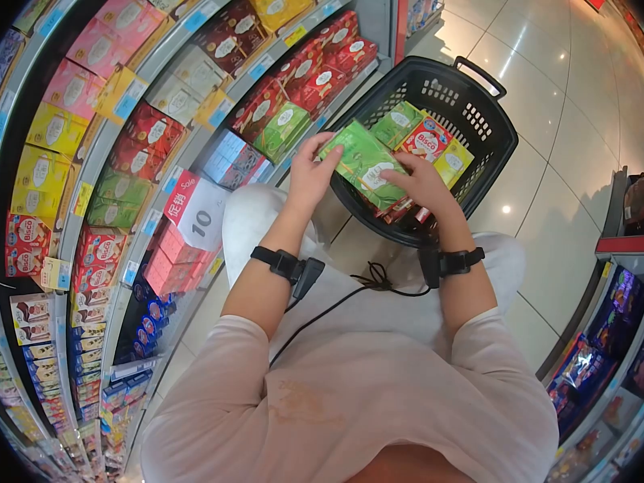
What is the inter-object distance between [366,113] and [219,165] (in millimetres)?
445

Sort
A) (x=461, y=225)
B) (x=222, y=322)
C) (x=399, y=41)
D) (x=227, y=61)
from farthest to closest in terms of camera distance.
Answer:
(x=399, y=41), (x=227, y=61), (x=461, y=225), (x=222, y=322)

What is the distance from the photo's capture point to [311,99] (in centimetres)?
77.4

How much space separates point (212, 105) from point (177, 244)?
17.33 inches

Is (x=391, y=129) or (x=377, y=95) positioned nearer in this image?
(x=377, y=95)

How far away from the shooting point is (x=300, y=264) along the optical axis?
39.2 cm

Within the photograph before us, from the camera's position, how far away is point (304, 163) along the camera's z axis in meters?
0.36

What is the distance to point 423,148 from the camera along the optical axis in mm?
634

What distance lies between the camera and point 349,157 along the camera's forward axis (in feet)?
1.25

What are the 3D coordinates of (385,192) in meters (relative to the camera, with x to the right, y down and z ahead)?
(0.112, -0.086, 0.424)

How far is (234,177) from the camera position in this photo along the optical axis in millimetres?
723

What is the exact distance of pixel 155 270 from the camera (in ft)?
2.38

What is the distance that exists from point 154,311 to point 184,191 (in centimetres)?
63.0

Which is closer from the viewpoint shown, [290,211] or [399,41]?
[290,211]

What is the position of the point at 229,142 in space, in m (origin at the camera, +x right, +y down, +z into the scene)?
(-0.278, -0.294, 0.663)

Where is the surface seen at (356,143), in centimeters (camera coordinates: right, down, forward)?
(5.3, -15.4, 36.4)

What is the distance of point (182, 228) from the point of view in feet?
2.15

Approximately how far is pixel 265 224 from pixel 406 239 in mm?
293

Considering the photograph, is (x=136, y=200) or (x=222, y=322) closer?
(x=222, y=322)

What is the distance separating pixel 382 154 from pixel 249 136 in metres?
0.56

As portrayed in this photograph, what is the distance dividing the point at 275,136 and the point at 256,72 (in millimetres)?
267

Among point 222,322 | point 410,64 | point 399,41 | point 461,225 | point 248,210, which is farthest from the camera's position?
point 399,41

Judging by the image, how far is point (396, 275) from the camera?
2.586 ft
